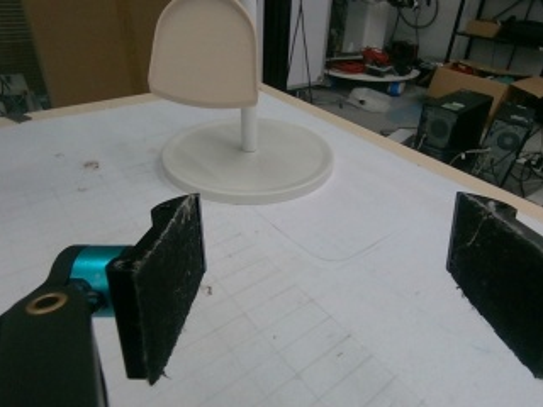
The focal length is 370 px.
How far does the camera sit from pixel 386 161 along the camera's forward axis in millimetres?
468

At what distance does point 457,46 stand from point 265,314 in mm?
3491

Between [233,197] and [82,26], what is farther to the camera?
[82,26]

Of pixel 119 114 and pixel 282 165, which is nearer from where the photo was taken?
pixel 282 165

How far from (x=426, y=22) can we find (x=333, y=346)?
3.487 metres

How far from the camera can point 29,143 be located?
0.485 metres

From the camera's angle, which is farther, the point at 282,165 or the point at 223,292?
the point at 282,165

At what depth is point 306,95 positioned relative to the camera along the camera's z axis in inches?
106.96

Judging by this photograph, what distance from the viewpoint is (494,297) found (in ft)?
0.257

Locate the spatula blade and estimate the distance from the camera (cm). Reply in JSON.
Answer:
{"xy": [206, 55], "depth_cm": 31.8}

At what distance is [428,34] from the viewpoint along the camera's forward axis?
120.73 inches

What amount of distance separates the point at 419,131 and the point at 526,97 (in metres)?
1.061

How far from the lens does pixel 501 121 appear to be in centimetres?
151.5

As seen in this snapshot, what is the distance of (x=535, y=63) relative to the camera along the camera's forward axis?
105.18 inches

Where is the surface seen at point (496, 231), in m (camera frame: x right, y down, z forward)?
(0.048, 0.006, 0.077)

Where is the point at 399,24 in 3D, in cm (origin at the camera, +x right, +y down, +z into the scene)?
(114.8, -160.2, 323.3)

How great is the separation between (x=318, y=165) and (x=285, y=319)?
0.215 meters

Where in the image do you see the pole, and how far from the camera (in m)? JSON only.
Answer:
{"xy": [248, 129], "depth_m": 0.440}

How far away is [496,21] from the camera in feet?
8.847
